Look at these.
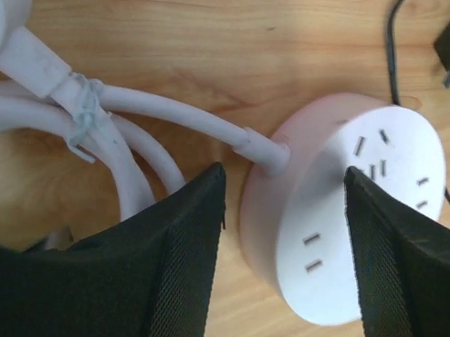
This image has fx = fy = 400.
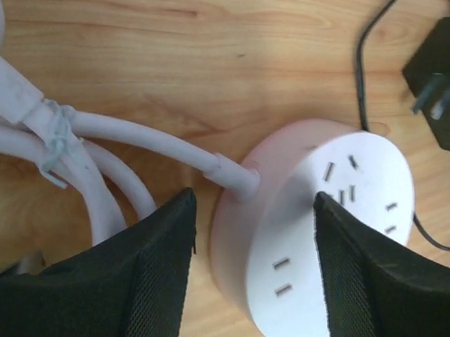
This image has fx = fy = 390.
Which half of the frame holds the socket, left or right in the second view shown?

right

